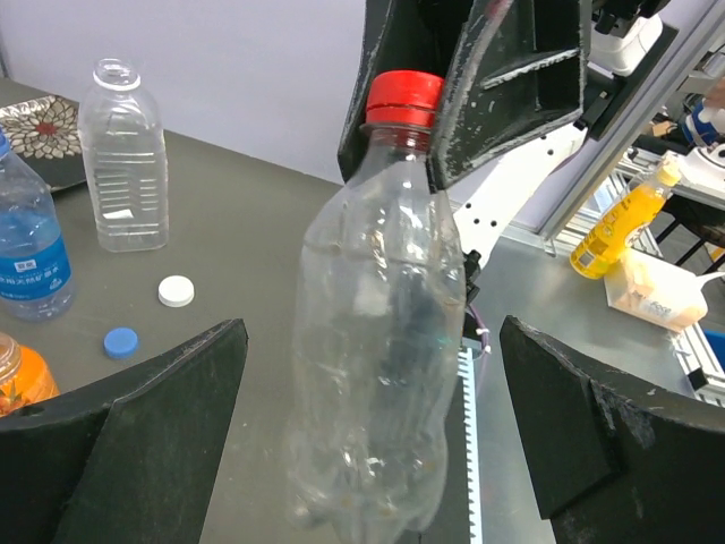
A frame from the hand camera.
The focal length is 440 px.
1. If the left side of the image is trimmed away right up to the gripper, is the short orange bottle at <26, 379> removed?
yes
2. Along the image's horizontal, which way should someone push the red cap at <403, 96> to move it toward the short orange bottle at <26, 379>, right or left?
left
3. At a constant speed, which of the red cap at <403, 96> or the short orange bottle at <26, 379> would the camera reach sooner if heading straight for it?
the red cap
